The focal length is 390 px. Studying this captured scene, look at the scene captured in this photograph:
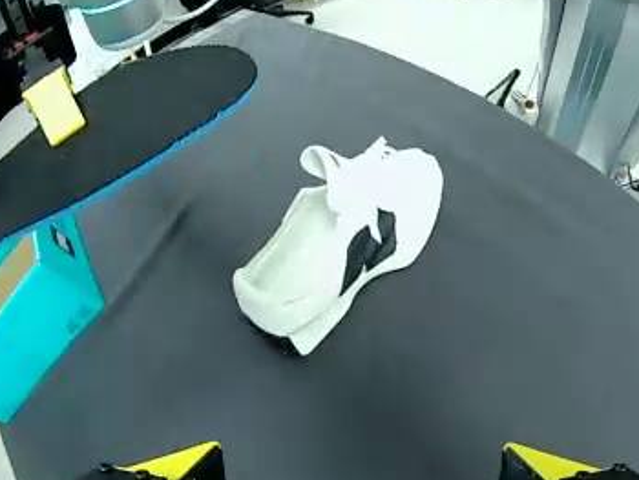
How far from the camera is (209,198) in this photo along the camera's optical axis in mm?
562

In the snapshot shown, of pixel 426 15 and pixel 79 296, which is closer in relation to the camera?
pixel 79 296

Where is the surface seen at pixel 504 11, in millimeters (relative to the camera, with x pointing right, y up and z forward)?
(1272, 1766, 2260)

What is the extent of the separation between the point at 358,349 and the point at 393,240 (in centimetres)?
12.3

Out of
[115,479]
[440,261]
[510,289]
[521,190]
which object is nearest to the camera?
[115,479]

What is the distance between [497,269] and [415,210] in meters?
0.12

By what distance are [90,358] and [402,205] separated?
1.516 feet

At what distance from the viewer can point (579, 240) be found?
1.337ft

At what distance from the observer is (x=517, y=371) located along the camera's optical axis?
0.34m

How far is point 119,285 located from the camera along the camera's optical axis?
0.51m

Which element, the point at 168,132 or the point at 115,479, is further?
the point at 168,132

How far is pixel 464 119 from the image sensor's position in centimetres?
55.3

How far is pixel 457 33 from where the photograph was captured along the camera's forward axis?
2089mm

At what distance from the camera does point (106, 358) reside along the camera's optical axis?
452 mm

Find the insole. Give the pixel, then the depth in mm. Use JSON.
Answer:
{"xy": [75, 161], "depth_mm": 157}

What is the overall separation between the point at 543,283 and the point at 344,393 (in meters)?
0.26

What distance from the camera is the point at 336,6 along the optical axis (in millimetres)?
2579

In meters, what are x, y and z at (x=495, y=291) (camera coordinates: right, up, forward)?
(0.196, -0.053, 0.396)
